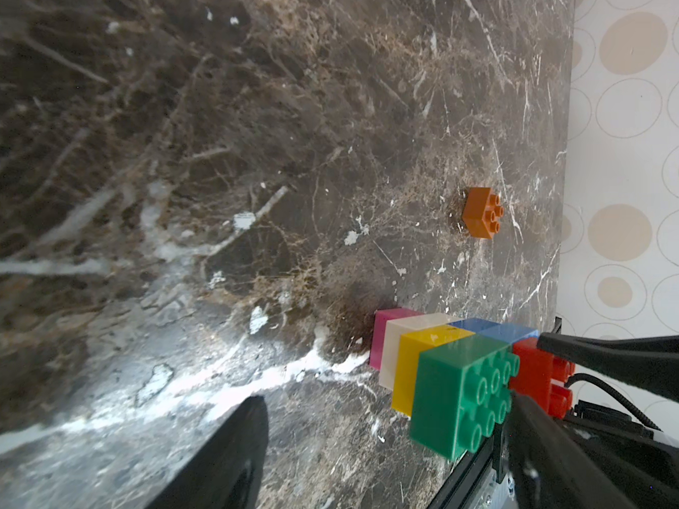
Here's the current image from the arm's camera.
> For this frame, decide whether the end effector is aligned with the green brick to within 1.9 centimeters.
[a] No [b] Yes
a
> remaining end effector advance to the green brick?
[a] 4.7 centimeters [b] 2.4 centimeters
b
